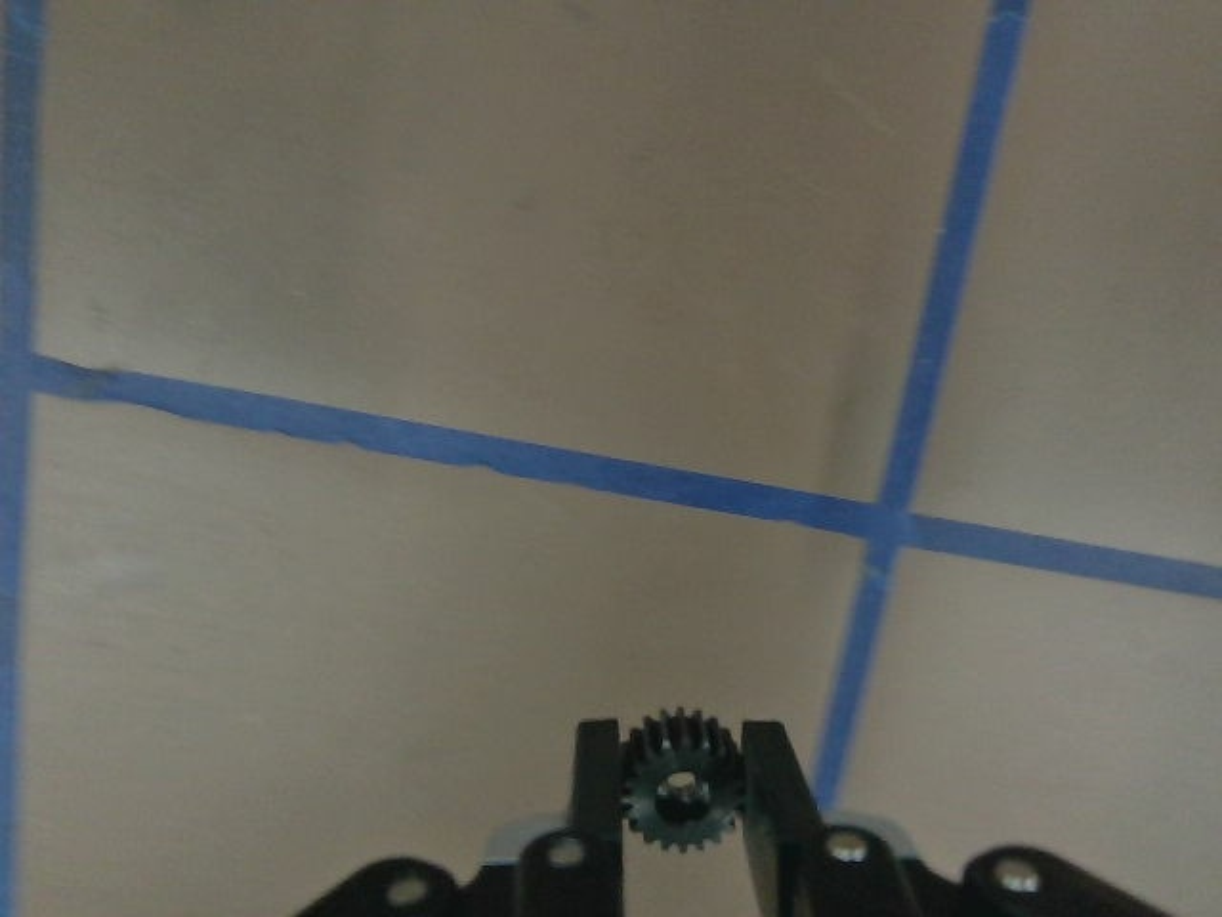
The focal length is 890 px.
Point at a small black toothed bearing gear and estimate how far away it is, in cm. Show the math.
Location: (680, 759)
Edge pixels: (683, 713), (683, 851)
Size in pixels = 851 - 713 = 138 px
True size ≈ 2.4 cm
Distance = focal length × true size / size in pixels = 890 × 2.4 / 138 = 15.5 cm
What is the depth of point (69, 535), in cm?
24.0
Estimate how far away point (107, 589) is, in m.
0.243
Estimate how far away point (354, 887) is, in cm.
10.6
